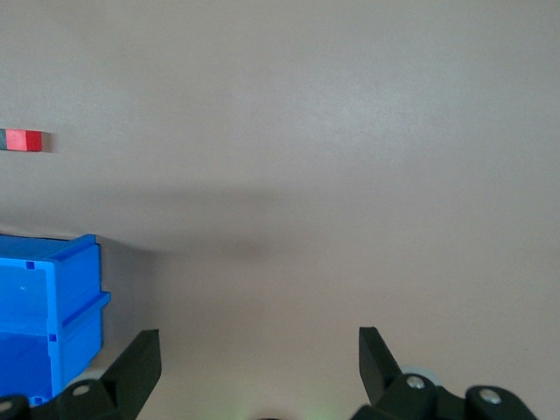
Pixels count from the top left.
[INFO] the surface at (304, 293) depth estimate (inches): 25
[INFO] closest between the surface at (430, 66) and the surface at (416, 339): surface at (430, 66)
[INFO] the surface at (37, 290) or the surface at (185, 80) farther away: surface at (37, 290)
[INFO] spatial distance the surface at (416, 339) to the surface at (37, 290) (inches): 29
